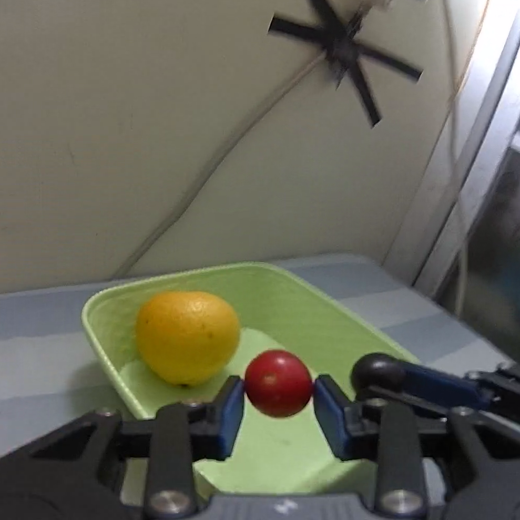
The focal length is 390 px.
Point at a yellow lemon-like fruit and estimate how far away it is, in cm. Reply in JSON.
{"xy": [187, 332], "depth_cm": 21.9}
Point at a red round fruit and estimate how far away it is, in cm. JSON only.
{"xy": [277, 379], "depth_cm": 14.8}
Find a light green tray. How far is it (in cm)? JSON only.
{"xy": [277, 456], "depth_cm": 22.4}
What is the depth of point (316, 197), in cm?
45.7
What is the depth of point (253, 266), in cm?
31.6
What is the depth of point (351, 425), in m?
0.111
